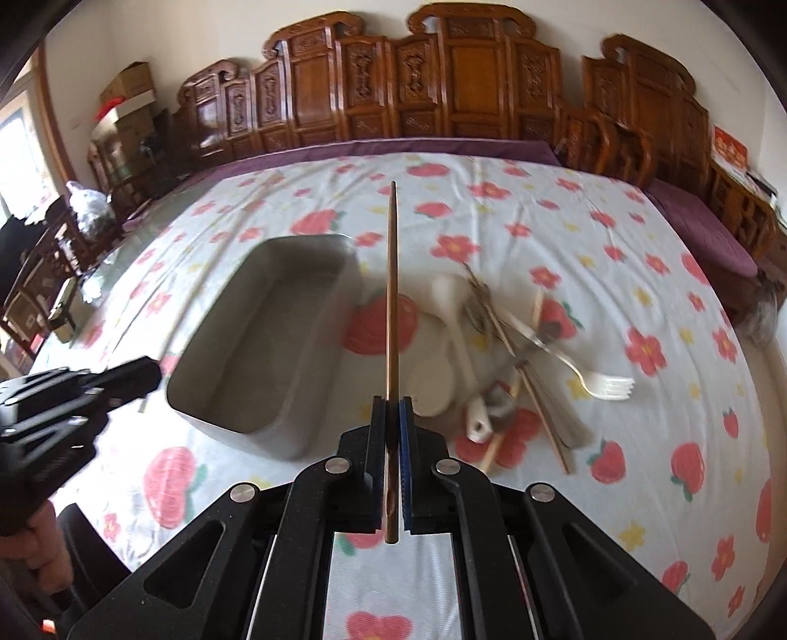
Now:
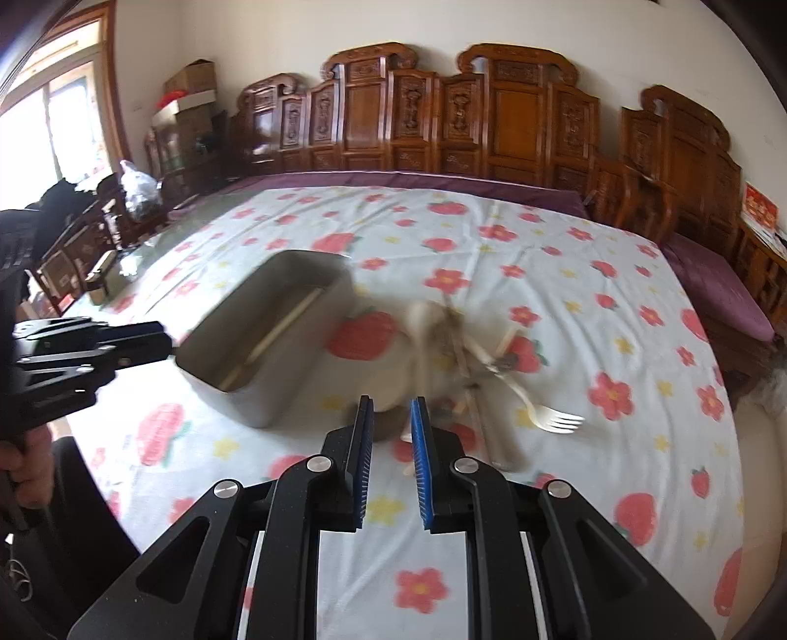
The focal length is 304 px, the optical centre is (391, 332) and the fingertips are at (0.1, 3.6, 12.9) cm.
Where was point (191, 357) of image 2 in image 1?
[184, 389]
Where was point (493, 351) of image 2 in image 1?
[529, 321]
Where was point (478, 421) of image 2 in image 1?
[536, 401]
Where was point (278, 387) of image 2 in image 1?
[306, 405]
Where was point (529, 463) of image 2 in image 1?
[591, 435]
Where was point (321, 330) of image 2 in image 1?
[337, 325]
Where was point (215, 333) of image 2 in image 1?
[206, 353]
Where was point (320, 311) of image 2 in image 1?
[333, 302]
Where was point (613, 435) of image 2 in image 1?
[656, 391]
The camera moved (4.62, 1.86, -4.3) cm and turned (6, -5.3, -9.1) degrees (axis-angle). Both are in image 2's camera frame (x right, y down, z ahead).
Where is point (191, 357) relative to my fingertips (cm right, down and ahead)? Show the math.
Same point in image 1: (184, 389)
Lens distortion: significant, but it mostly cancels in the depth
Without the rotation = (184, 389) rotated by (-6, 5.3, 9.1) degrees = (211, 388)
Disparity in y = 388 − 357 = 31 px
Pixels from centre = 388 − 332 = 56 px
Depth = (focal length × move down − pixels from centre × move ahead) ÷ disparity = (304 × 1.86 − 56 × (-4.3)) ÷ 31 = (565.44 − (-240.8)) ÷ 31 = 806.24 ÷ 31 = 26.0 cm
Right of the camera ≈ -20.4 cm
Down from the camera ≈ 2.6 cm
Offset = (right, down, depth) − fingertips = (-20.4, 2.6, 26.0) − (0.1, 3.6, 12.9) = (-20.5, -1.0, 13.1) cm
Would the fingertips close on that exact spot? no
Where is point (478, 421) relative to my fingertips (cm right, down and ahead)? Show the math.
Same point in image 1: (536, 401)
Lens distortion: too large to triangulate
Estimated depth ≈ 23.6 cm
Right of the camera ≈ 7.1 cm
Down from the camera ≈ 7.4 cm
Offset = (right, down, depth) − fingertips = (7.1, 7.4, 23.6) − (0.1, 3.6, 12.9) = (7.0, 3.8, 10.7) cm
Would the fingertips close on that exact spot? no
